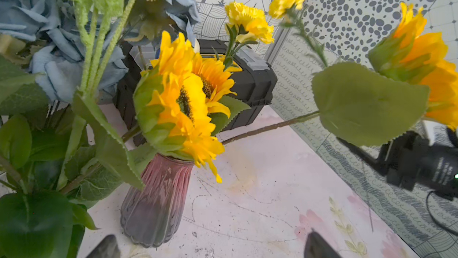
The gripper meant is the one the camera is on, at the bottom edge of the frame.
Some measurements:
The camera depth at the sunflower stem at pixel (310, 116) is 22.0 cm.
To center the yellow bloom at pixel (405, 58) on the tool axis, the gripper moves 13.0 cm to the right and 4.1 cm up.
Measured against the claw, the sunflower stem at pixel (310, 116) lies right.
